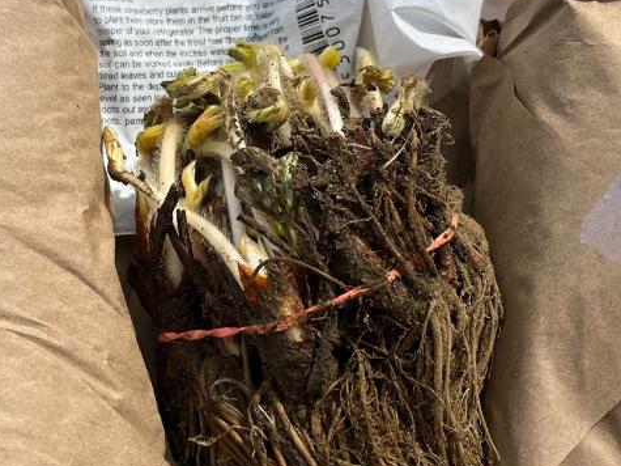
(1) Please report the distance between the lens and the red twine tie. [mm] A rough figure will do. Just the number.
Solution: 443
